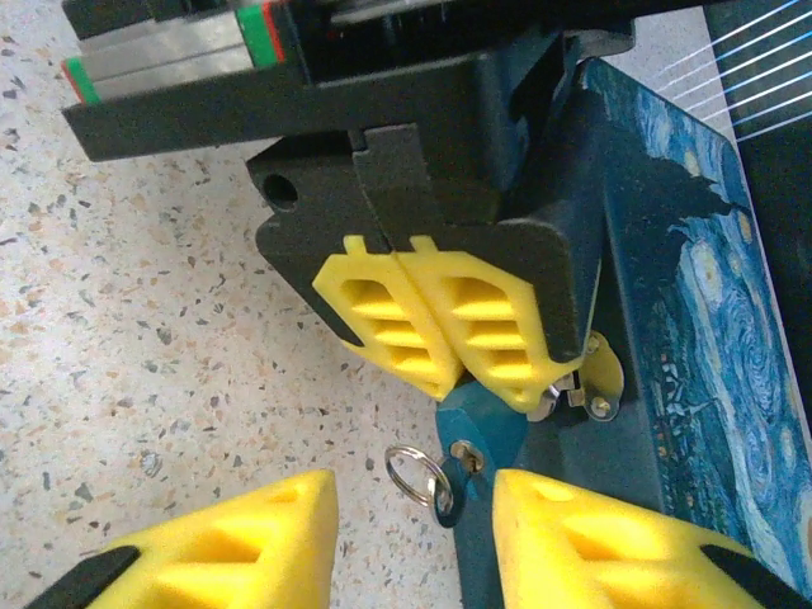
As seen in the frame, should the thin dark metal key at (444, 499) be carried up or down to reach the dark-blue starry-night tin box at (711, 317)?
Up.

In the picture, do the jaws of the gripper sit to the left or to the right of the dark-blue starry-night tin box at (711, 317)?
Left.

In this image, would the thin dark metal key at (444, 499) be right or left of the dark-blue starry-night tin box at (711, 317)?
Left.

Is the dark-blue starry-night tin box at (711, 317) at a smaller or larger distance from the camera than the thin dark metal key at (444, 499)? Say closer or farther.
Farther.

